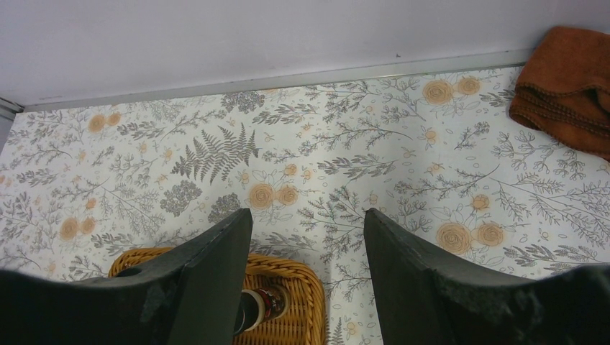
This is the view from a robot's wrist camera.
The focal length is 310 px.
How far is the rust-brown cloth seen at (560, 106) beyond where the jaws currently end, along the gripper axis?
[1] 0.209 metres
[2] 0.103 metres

1

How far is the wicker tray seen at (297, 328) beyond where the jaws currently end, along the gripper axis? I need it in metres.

0.019 metres

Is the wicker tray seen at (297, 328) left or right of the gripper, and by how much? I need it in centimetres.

1.2 centimetres to the left

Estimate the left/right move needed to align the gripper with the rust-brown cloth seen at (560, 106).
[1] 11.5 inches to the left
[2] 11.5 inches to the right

2

